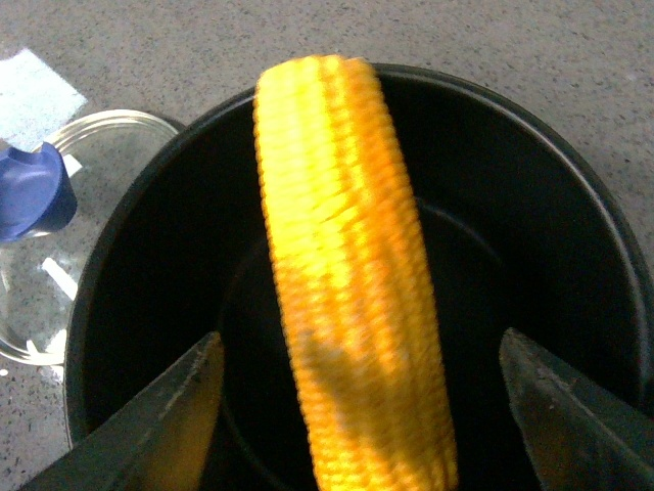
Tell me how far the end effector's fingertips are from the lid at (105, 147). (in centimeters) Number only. 24.1
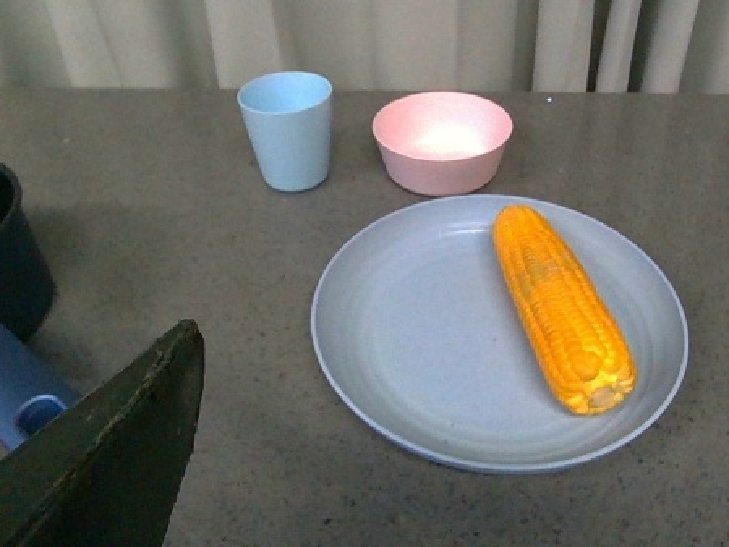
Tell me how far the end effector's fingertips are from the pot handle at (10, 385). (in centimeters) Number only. 26.1
